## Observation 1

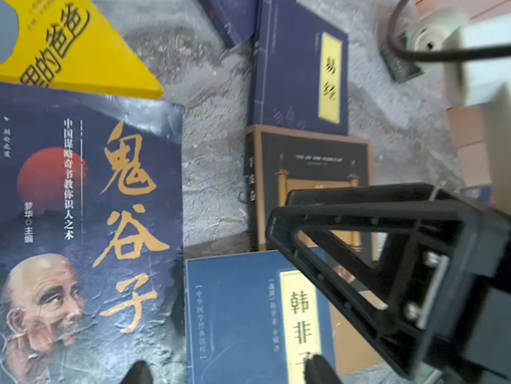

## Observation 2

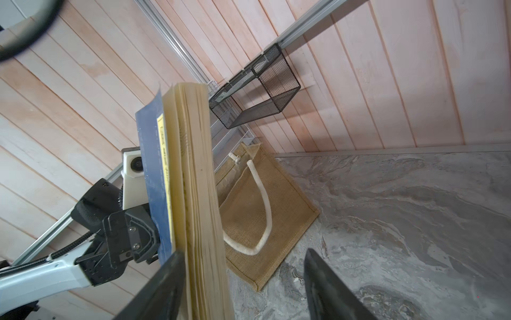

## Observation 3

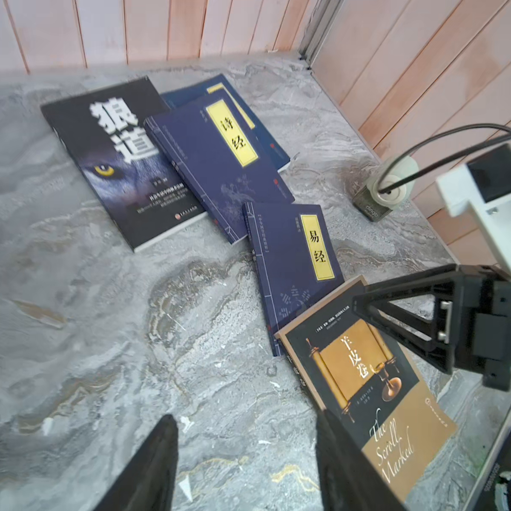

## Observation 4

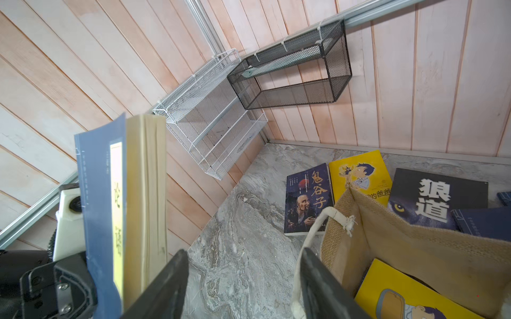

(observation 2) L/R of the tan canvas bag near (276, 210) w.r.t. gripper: right
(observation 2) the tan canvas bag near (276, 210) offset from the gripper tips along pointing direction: 0.29 m
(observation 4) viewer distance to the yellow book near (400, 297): 0.33 m
